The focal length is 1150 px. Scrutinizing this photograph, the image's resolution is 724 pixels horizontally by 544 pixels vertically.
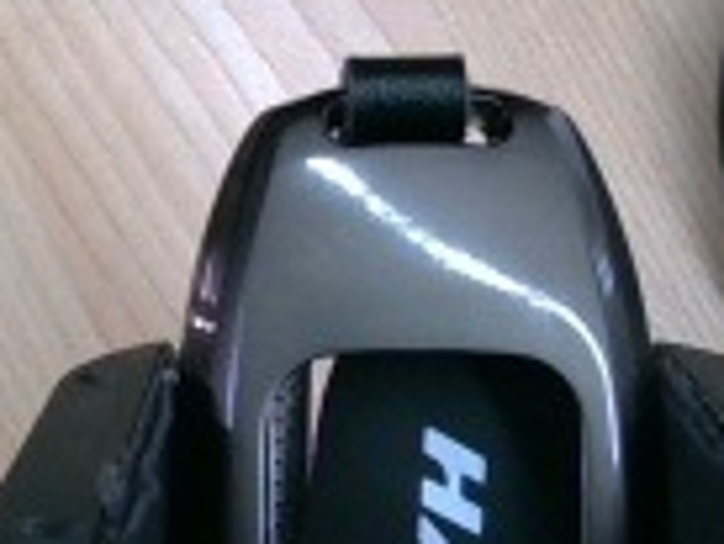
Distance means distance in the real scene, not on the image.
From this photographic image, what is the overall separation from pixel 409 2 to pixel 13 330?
9.9 centimetres

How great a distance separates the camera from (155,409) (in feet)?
0.280

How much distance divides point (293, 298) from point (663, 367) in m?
0.030

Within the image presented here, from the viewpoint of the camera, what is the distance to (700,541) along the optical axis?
3.15 inches

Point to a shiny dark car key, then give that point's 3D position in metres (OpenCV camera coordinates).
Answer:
(425, 504), at (0.004, 0.017, 0.082)

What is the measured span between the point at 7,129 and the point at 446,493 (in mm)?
162

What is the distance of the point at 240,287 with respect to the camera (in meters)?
0.084

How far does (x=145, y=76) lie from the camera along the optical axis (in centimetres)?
22.4

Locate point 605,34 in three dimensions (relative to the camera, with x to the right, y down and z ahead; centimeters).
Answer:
(4.7, -4.6, 23.2)

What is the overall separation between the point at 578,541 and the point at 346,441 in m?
0.018

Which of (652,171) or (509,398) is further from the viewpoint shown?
(652,171)

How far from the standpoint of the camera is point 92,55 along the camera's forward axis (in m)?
0.224

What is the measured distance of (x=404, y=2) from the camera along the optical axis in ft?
0.758

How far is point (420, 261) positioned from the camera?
8.3 centimetres

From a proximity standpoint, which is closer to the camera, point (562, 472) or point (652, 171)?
point (562, 472)

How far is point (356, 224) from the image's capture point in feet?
0.275

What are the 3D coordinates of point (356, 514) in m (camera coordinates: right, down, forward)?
(0.000, 0.018, 0.082)
